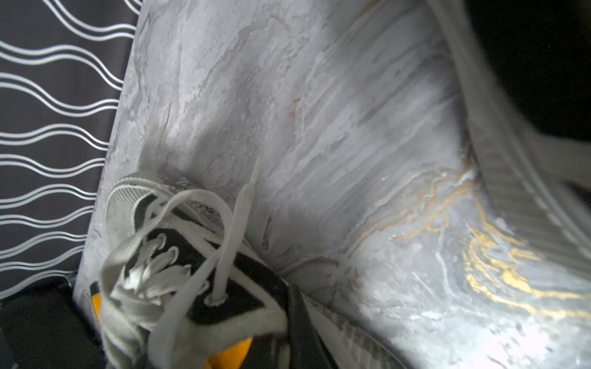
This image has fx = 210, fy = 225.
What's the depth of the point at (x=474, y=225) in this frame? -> 9.2 cm
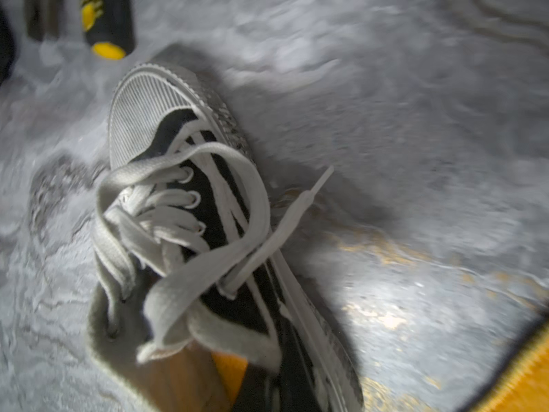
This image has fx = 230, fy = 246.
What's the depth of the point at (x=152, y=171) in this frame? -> 11.8 cm
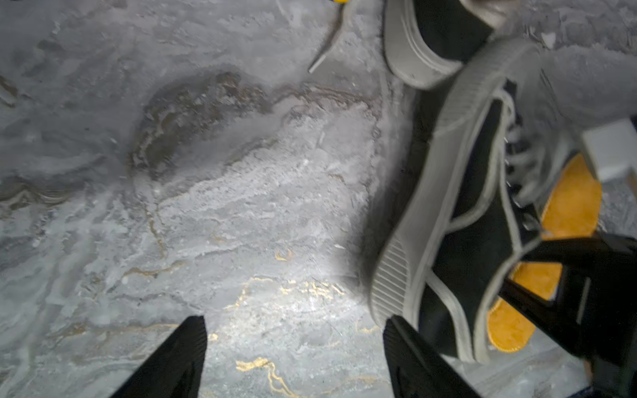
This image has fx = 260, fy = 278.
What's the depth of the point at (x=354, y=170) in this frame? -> 23.9 cm
